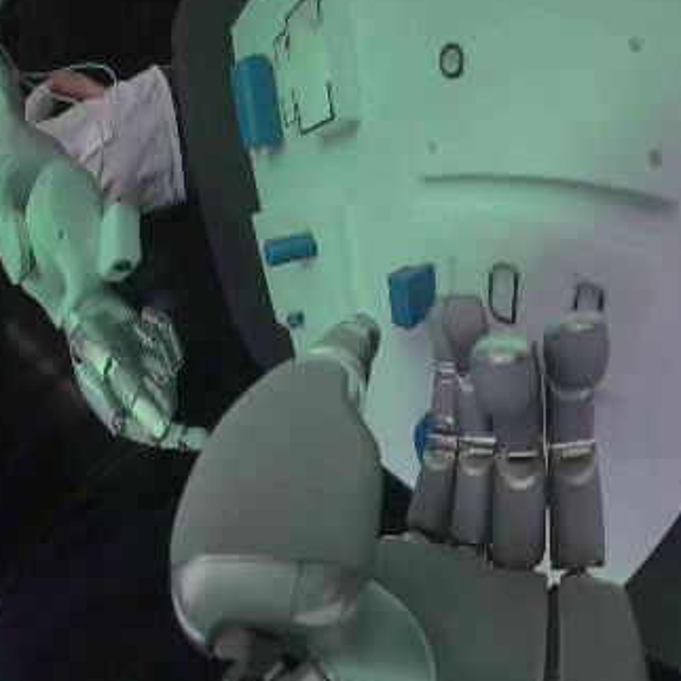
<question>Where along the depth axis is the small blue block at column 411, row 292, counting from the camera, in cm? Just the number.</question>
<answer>13.2</answer>
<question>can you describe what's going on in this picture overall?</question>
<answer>a grey robot hand reaches over a pale board or table with several blue pieces and some dark outlines on it. another robot hand is off to the left, near some whitish fabric. the area around the board is mostly dark.</answer>
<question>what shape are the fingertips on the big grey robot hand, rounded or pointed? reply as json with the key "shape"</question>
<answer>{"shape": "rounded"}</answer>
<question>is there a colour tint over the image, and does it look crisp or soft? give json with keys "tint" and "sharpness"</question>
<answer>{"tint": "green", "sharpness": "soft"}</answer>
